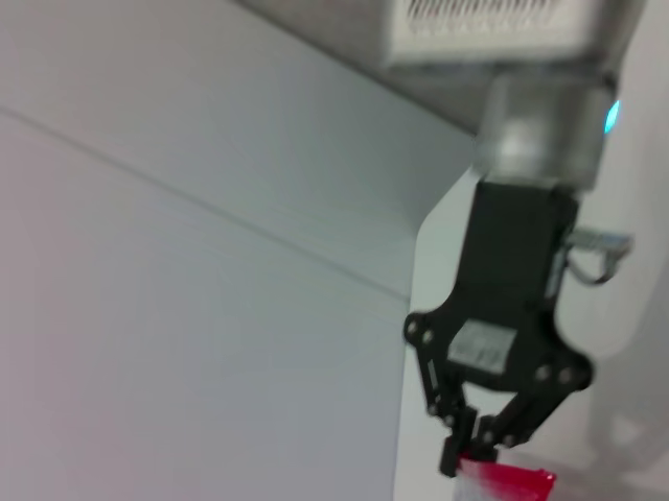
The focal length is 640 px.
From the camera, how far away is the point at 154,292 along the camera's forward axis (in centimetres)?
69.1

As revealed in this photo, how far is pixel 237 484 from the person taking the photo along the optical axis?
24.43 inches

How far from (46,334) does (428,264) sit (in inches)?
18.06

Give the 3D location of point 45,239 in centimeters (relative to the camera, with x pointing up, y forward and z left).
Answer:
(1.4, 67.0, 29.4)

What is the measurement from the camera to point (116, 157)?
761 mm

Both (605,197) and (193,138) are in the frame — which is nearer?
(605,197)

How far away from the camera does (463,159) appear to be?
41.64 inches

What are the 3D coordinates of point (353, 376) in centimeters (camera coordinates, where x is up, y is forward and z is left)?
(-14.4, 74.3, -3.1)

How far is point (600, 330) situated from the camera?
17.59 inches

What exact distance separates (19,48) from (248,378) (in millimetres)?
491

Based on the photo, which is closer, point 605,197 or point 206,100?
point 605,197

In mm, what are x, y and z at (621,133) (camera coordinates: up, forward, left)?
(100, 531, -243)

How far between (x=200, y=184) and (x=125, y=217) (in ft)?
0.355

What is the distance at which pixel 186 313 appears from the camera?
69.4 cm

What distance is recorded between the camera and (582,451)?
0.413m

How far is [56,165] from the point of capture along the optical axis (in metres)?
0.722

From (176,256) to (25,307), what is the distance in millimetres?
165

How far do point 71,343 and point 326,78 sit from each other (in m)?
0.580

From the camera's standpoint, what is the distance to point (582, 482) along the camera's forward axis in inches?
15.81

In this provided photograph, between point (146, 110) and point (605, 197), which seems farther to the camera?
point (146, 110)

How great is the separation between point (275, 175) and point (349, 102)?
0.223 m
